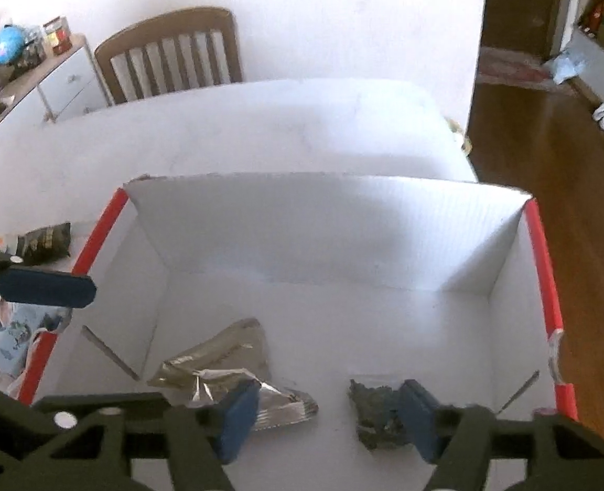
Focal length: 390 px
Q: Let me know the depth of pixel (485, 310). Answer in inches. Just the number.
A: 9.9
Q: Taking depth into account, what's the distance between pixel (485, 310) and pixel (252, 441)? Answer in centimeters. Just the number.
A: 18.3
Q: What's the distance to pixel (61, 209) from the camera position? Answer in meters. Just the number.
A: 0.394
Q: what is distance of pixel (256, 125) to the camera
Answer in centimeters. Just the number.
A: 45.9
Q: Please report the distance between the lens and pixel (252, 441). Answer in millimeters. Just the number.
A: 214
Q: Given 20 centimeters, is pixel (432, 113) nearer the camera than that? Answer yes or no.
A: No
